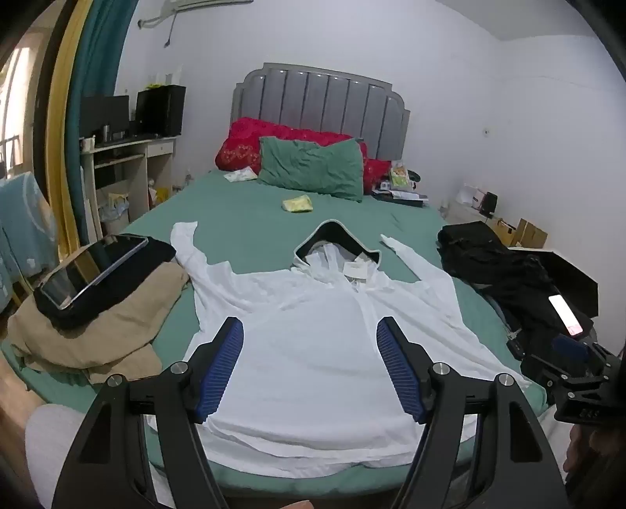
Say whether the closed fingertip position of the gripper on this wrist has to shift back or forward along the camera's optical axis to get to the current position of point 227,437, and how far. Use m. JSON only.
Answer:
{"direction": "forward", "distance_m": 0.080}

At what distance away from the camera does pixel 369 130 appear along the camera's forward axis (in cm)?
173.5

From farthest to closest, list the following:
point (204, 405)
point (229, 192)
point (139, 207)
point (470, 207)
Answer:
point (470, 207), point (139, 207), point (229, 192), point (204, 405)

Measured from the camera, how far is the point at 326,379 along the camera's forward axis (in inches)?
12.46

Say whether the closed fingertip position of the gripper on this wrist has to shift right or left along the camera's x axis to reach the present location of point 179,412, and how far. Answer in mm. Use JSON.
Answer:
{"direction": "left", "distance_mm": 38}

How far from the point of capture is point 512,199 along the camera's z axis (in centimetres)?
179.2

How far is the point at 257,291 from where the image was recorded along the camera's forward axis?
0.47 m

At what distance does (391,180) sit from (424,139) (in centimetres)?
84.4

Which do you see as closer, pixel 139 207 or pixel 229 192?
pixel 229 192

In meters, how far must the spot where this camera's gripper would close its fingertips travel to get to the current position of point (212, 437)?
0.23

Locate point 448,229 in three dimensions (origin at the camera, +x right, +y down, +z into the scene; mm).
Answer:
(535, -103, 822)

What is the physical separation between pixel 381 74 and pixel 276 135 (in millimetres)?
1079

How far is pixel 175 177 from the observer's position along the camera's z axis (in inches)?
72.12

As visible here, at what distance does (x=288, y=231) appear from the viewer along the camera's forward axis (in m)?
0.78

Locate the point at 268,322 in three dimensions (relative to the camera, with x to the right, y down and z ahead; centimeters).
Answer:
(-7.4, 11.6, 40.7)

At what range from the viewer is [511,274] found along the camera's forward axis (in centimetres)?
51.7

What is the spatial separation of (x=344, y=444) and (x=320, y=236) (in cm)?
49.6

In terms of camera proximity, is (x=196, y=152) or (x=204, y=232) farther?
(x=196, y=152)

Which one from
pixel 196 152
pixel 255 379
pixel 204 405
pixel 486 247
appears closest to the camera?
pixel 204 405

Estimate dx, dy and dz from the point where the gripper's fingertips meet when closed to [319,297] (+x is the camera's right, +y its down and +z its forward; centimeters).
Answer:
(2.0, 4.9, 35.7)

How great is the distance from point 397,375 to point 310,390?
0.26m

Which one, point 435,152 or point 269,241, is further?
point 435,152

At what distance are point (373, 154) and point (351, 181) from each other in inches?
31.93

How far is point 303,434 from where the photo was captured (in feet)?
0.74

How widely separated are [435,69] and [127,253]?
250.8cm

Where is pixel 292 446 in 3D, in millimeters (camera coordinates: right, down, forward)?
(-21, 220, 214)

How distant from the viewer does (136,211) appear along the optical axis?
151.1 cm
